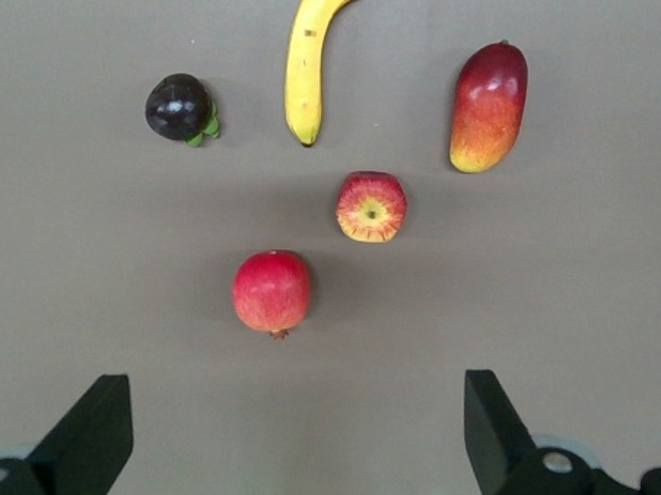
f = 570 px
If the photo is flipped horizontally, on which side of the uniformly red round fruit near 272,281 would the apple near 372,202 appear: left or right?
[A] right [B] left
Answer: B
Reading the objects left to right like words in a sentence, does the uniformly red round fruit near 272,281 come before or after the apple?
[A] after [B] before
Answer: B
